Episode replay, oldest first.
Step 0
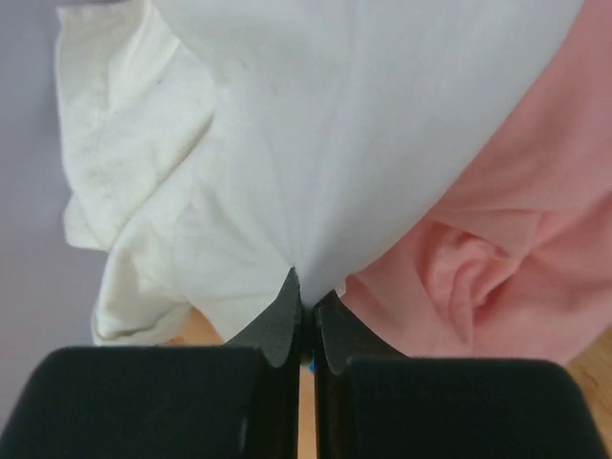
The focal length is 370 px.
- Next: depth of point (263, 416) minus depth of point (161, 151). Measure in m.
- Roughly -0.138 metres.
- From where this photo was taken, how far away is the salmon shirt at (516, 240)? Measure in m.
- Roughly 0.156 metres.
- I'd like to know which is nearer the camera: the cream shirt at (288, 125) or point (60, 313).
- The cream shirt at (288, 125).
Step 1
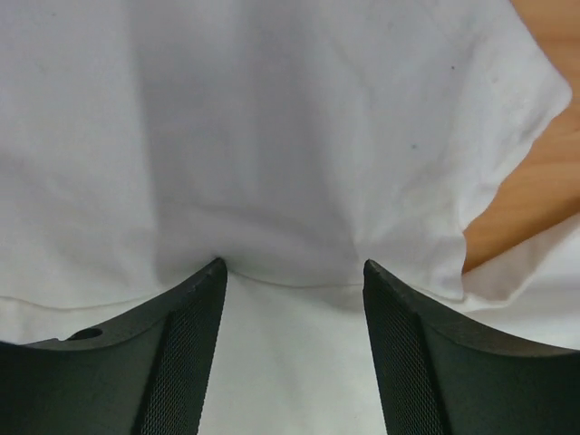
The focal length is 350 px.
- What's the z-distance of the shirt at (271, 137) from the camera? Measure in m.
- Roughly 0.129 metres.
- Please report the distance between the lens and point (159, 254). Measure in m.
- Roughly 0.142 metres.
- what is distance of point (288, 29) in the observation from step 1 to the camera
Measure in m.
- Roughly 0.115 metres.
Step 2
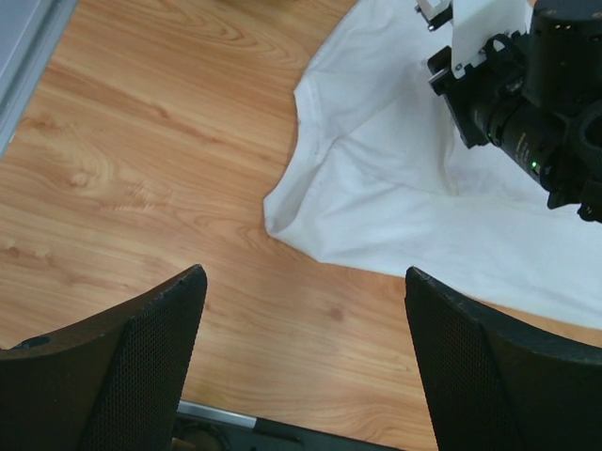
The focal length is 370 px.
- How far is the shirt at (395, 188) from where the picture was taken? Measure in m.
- Roughly 0.413 metres.
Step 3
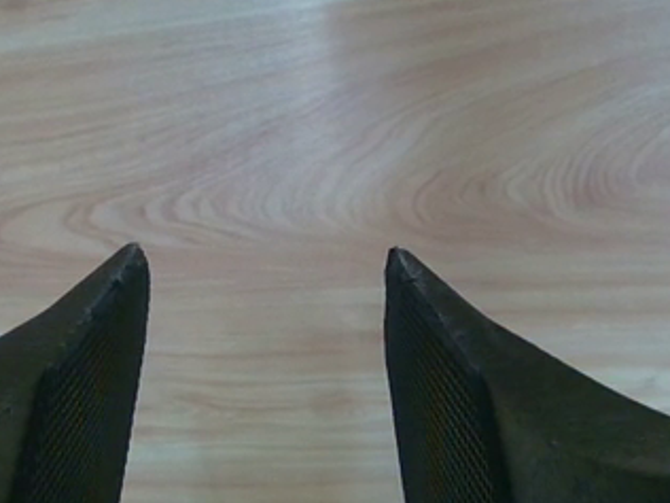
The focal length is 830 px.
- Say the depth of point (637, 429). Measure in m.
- Roughly 0.077 metres.
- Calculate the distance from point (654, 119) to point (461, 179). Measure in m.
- Roughly 0.062 metres.
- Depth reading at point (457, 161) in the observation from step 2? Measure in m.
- Roughly 0.437 metres.
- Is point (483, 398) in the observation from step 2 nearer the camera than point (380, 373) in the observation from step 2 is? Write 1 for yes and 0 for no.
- 1
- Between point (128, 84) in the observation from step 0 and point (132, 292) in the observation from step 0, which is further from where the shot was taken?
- Point (132, 292) in the observation from step 0.
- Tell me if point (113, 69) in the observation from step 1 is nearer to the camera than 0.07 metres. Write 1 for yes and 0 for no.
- 0
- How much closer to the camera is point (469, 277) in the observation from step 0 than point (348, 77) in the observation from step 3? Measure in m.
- 0.092 metres.
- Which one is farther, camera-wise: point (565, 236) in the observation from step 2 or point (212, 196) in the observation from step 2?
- Point (565, 236) in the observation from step 2.
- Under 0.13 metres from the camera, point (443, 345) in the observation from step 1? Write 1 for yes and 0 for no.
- 1
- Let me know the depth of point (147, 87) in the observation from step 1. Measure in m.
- Roughly 0.115 metres.
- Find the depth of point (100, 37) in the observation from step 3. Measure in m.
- Roughly 0.270 metres.
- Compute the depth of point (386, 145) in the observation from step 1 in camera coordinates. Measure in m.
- Roughly 0.138 metres.
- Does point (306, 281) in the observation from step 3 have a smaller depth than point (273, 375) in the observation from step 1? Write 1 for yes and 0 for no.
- 0
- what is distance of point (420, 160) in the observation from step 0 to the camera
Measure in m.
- Roughly 0.145 metres.
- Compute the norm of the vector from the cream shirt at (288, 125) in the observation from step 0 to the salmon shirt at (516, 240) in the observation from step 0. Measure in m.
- Roughly 0.108 metres.
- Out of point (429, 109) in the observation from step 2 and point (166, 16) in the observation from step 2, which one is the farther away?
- Point (429, 109) in the observation from step 2.
